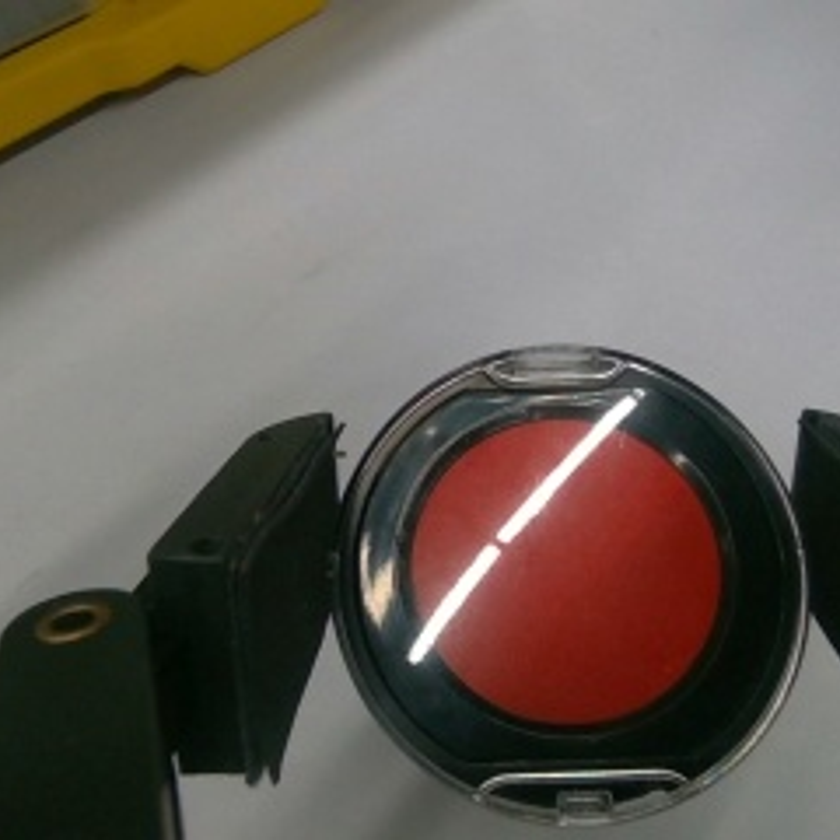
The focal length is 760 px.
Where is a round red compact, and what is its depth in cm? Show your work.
Pixel: (572, 575)
Endpoints: (341, 584), (803, 584)
Size in pixels = 803 - 341 = 462 px
Actual size ~ 5.0 cm
Depth = focal length * actual size / size in pixels = 760 * 5.0 / 462 = 8.2 cm
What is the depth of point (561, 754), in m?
0.075
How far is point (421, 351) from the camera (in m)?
0.193
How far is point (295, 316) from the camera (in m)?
0.197
